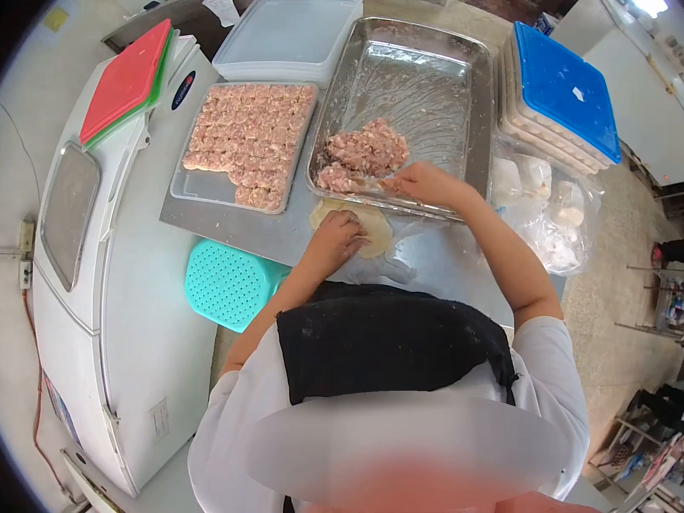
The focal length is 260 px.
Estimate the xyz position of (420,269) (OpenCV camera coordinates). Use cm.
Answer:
(15.2, 2.6, 50.0)

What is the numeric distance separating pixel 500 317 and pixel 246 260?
707 millimetres

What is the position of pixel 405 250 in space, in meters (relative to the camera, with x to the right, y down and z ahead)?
(0.123, -0.012, 0.503)

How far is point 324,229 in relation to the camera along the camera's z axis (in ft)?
1.424

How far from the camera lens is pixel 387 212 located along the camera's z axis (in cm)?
49.7

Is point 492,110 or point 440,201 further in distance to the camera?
point 492,110

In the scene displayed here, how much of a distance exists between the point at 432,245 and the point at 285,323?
337 millimetres

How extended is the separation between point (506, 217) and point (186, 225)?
2.200 feet

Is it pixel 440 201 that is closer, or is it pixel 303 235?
pixel 440 201

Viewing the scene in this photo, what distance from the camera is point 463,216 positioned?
34.7cm

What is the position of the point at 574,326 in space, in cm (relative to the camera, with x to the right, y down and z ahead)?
(148.2, 45.3, 115.6)

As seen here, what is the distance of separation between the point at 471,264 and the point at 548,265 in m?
0.168

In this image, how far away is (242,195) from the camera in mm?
489

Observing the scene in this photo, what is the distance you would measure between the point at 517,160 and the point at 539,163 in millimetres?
51

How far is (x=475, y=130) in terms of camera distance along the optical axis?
453 mm

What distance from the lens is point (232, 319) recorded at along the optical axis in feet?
2.559

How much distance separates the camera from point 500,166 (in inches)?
15.84

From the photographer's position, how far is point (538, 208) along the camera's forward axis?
361mm

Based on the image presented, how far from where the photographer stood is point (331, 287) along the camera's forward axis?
48.3cm

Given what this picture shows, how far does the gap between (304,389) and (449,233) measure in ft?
1.336
